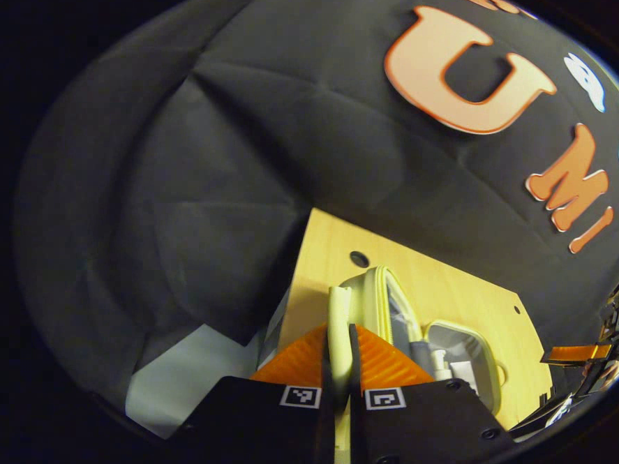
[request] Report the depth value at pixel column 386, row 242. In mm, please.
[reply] 621
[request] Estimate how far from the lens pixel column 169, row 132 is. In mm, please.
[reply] 397
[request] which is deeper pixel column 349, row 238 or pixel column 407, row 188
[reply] pixel column 349, row 238
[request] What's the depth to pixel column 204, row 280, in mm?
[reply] 728
